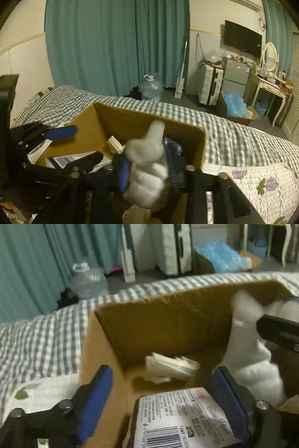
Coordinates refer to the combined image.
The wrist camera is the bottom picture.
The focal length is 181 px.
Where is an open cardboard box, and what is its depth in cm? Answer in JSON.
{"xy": [151, 313], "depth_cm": 18.3}
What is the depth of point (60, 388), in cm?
22.0
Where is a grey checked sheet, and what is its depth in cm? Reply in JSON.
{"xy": [17, 339], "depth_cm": 31.8}
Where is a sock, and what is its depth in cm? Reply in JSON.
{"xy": [253, 360], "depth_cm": 16.6}
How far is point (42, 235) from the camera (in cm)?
136.9
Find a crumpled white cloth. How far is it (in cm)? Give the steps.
Pixel: (171, 365)
Endpoints: (145, 366), (194, 374)
Size in the image = √((194 − 145)² + (374 − 366)²) = 50 px
Actual size ≈ 5.8 cm
Depth = focal length × actual size / size in the image = 181 × 5.8 / 50 = 21.0 cm
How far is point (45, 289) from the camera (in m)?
1.401
